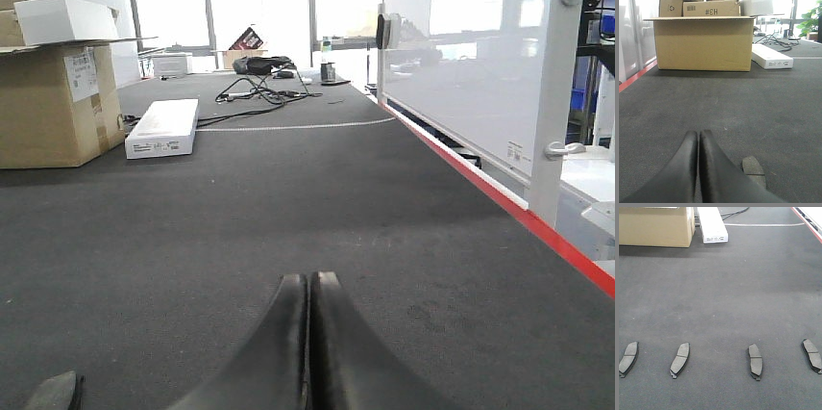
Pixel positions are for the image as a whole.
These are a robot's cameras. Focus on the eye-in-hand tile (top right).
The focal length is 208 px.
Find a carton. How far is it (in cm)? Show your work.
Position in the image: (703, 42)
Endpoints: (655, 42), (752, 43)
Size in the image = √((752 - 655)² + (43 - 42)²) = 97 px
True size ≈ 44.2 cm
Depth = focal length · true size / size in the image = 208 · 44.2 / 97 = 94.8 cm
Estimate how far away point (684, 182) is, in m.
0.071
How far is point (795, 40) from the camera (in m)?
2.075
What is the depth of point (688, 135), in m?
0.110
